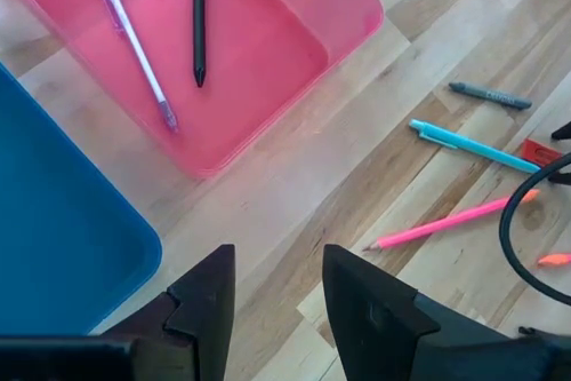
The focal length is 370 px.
<question>Determine whether the black pen near (199,31) must be displaced right or left in the image frame to align with the gripper.</question>
<answer>Right</answer>
<question>Which side is the grey crayon near (466,88) on compared to the black pen near (199,31) in the image, right or left?</question>
<answer>Right</answer>
<question>The blue bin near (22,247) is fixed in place; which horizontal direction should the grey crayon near (466,88) be shifted to reach it?</question>
<answer>Left</answer>
<question>is the robot's hand on the left or right of the red eraser near (537,153) in this shot?</question>
<answer>Left</answer>
